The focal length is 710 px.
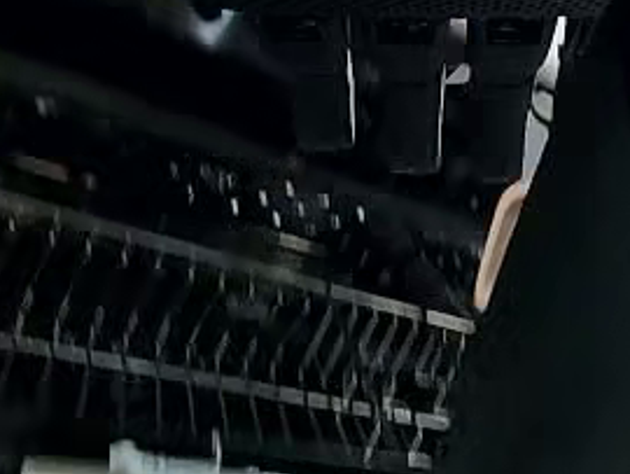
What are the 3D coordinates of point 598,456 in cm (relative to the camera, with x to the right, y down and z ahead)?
(3.2, 2.5, 7.9)

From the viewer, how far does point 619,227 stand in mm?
68

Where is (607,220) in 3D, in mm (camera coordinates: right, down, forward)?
(30, -1, 69)

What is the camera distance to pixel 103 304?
1.643 ft

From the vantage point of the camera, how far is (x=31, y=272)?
1.578 ft

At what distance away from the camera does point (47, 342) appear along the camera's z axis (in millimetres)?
483

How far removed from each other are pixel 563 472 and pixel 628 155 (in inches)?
1.54

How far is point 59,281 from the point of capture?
49.0 centimetres

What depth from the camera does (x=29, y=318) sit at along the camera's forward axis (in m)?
0.48

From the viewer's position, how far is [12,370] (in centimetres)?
47.4

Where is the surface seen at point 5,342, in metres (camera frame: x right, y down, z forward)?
(-0.172, 0.057, 0.473)

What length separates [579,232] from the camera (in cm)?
7.3

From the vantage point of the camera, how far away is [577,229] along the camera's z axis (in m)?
0.07

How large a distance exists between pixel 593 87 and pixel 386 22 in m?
0.05
